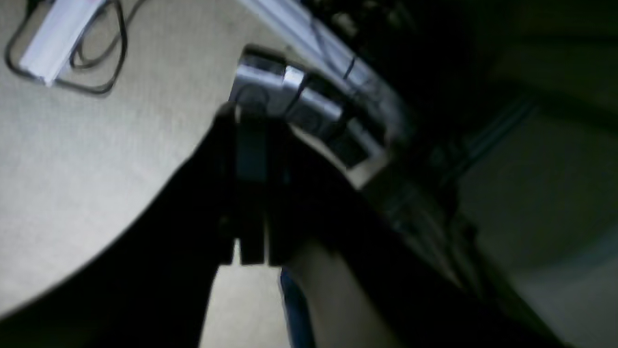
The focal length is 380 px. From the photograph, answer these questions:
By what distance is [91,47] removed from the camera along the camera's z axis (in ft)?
2.201

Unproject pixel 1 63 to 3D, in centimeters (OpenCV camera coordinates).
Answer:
(-61.0, -21.9, 65.5)

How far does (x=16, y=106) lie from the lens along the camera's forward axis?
0.704m

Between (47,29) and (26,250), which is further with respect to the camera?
(26,250)

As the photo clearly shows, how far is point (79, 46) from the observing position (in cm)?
66.5

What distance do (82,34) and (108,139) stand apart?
0.788 ft

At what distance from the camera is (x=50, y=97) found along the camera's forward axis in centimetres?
70.8

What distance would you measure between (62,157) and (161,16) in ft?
1.311

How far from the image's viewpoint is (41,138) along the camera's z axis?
749 millimetres

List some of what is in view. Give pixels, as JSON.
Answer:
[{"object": "power strip", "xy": [299, 7]}]

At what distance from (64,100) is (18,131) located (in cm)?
13.3

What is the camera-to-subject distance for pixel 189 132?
0.804 meters

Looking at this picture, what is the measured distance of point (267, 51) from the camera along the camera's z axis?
729 millimetres

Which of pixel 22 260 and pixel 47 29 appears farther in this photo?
pixel 22 260

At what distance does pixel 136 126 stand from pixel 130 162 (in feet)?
0.307

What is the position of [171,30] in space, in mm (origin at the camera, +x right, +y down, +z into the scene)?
(-268, -279, 683)

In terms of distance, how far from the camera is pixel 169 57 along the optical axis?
27.96 inches
